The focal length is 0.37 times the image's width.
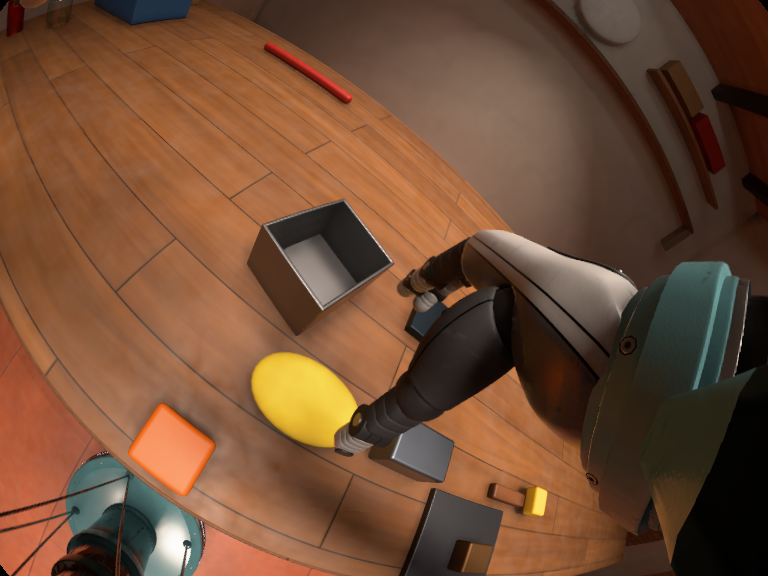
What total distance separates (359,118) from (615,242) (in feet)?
9.394

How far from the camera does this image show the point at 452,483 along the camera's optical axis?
34.2cm

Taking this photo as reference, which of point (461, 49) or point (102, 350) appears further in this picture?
point (461, 49)

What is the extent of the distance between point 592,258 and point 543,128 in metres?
1.445

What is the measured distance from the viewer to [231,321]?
0.921 feet

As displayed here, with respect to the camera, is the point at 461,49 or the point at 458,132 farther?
the point at 458,132

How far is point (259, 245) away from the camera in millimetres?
285

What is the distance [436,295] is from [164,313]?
0.887 ft

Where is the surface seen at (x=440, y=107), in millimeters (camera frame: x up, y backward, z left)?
(1567, -2101, -490)

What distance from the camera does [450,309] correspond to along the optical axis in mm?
92

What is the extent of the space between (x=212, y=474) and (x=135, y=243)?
0.864ft

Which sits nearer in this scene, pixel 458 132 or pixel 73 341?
pixel 73 341

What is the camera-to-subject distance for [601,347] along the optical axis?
1.82 inches

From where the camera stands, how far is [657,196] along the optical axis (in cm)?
171.4

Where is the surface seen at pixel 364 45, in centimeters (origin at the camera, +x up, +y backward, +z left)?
(215.2, -188.4, 17.3)

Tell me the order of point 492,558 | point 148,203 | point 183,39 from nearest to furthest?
1. point 148,203
2. point 492,558
3. point 183,39

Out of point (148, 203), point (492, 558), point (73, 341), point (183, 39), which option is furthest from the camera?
point (183, 39)

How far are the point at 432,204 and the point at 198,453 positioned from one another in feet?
2.172

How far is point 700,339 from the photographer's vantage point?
0.024 m

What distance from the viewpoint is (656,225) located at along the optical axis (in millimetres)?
1875

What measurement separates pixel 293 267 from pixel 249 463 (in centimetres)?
20.3

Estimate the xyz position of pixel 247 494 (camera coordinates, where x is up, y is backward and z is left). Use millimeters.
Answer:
(-201, -204, 133)

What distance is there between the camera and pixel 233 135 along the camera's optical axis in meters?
0.396
